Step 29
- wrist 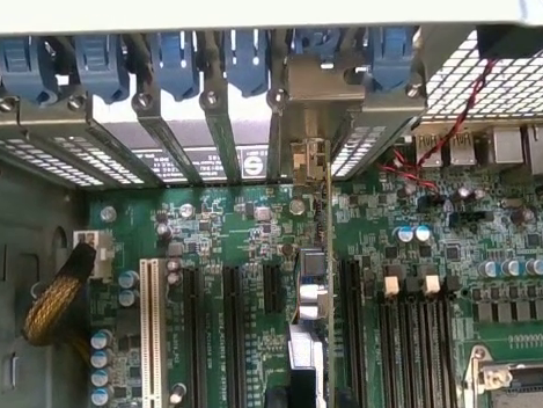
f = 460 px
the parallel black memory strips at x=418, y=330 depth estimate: 0.235 m
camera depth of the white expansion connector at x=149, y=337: 0.225 m
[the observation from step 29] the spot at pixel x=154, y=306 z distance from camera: 0.226 m
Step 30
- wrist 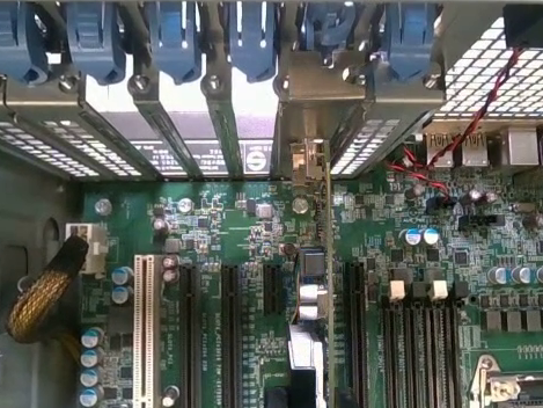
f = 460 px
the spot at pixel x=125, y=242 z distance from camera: 0.231 m
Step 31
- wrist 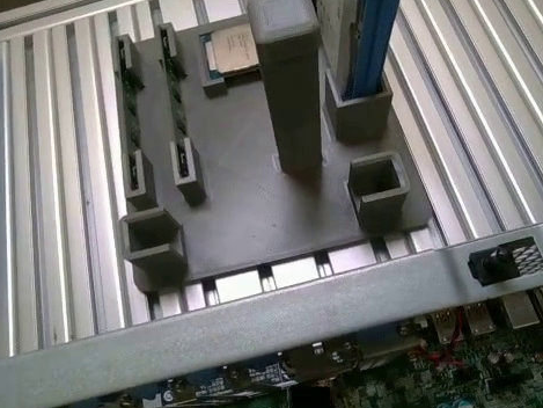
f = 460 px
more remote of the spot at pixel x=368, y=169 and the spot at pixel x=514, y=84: The spot at pixel x=514, y=84
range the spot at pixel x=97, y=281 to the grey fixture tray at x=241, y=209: 0.115 m
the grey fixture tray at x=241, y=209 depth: 0.326 m
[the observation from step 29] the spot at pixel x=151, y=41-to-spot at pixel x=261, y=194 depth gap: 0.127 m
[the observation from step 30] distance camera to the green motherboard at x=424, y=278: 0.231 m
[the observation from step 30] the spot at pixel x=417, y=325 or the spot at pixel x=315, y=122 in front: The spot at pixel x=315, y=122
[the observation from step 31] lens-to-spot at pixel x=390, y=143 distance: 0.337 m
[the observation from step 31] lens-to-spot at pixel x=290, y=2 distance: 0.208 m
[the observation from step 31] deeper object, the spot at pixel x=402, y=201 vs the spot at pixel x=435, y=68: The spot at pixel x=435, y=68
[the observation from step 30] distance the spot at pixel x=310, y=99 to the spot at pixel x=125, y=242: 0.142 m
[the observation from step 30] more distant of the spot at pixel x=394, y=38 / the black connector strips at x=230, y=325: The black connector strips at x=230, y=325
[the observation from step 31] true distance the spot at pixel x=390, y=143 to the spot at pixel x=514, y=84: 0.111 m
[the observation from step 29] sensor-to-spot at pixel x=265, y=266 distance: 0.237 m
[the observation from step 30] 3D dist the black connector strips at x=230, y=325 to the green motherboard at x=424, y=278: 0.101 m
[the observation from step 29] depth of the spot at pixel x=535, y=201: 0.250 m
